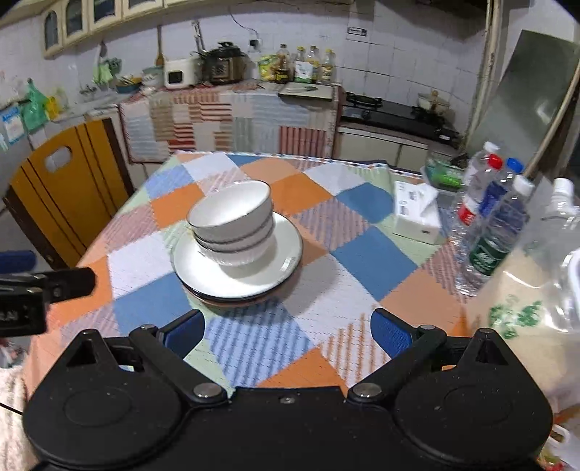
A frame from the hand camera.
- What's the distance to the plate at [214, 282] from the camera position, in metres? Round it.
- 0.35 m
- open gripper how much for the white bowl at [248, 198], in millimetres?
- 101 mm
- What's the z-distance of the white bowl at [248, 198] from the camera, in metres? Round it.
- 0.35 m
